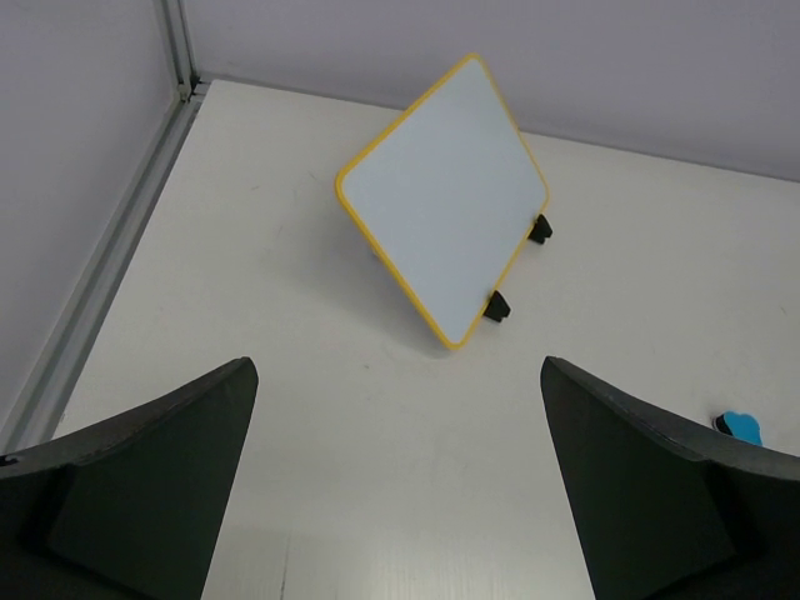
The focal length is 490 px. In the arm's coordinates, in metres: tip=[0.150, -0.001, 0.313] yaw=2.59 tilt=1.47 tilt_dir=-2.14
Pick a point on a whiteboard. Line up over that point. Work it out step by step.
Whiteboard: at (445, 194)
Where the gripper would land: (344, 532)
Error right in the picture ≈ 0.082 m
Error up in the picture ≈ 0.317 m
Picture right, in the arm's axes = (cos(yaw), sin(yaw)) = (cos(2.59), sin(2.59)) = (-0.852, 0.524)
Picture up, in the arm's axes = (-sin(yaw), cos(yaw)) = (-0.524, -0.852)
Move = error right × picture right + error up × picture up = 0.082 × (-0.852, 0.524) + 0.317 × (-0.524, -0.852) = (-0.236, -0.227) m
New position = tip + move = (0.150, -0.001) + (-0.236, -0.227) = (-0.086, -0.228) m
Length of the move = √((-0.236)² + (-0.227)²) = 0.327 m
Lined up to begin with (within 0.02 m)? 0.327 ≥ 0.02, so no
